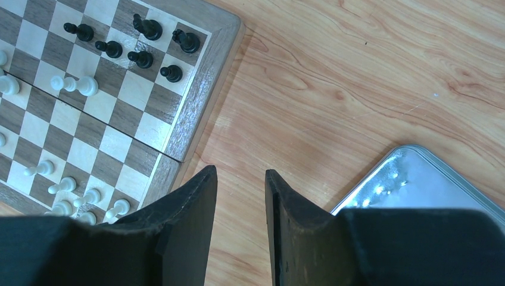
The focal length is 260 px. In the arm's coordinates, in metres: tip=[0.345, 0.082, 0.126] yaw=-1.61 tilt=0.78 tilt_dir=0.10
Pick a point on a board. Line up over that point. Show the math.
Board: at (51, 132)
Going straight down, the gripper lands at: (259, 147)
Offset right in the image ≈ -0.217 m
Offset up in the image ≈ 0.016 m
Image right, in the arm's axes = (cos(yaw), sin(yaw)) = (cos(-1.61), sin(-1.61)) = (-0.039, -0.999)
Image up, in the arm's axes = (-sin(yaw), cos(yaw)) = (0.999, -0.039)
Move = offset right × image right + offset up × image up = -0.217 × (-0.039, -0.999) + 0.016 × (0.999, -0.039) = (0.024, 0.216) m
Target = tip + move = (0.345, 0.082) + (0.024, 0.216) = (0.369, 0.298) m
Distance to move = √(0.024² + 0.216²) = 0.217 m
Already lined up (within 0.02 m)? 0.217 ≥ 0.02, so no
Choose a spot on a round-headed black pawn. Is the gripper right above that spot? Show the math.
Round-headed black pawn: at (172, 71)
Going straight down, the gripper lands at: (259, 147)
Offset right in the image ≈ -0.075 m
Offset up in the image ≈ 0.072 m
Image right, in the arm's axes = (cos(yaw), sin(yaw)) = (cos(-1.61), sin(-1.61)) = (-0.039, -0.999)
Image up, in the arm's axes = (-sin(yaw), cos(yaw)) = (0.999, -0.039)
Move = offset right × image right + offset up × image up = -0.075 × (-0.039, -0.999) + 0.072 × (0.999, -0.039) = (0.075, 0.072) m
Target = tip + move = (0.345, 0.082) + (0.075, 0.072) = (0.420, 0.154) m
Distance to move = √(0.075² + 0.072²) = 0.104 m
Lined up (within 0.02 m)? 0.104 ≥ 0.02, so no
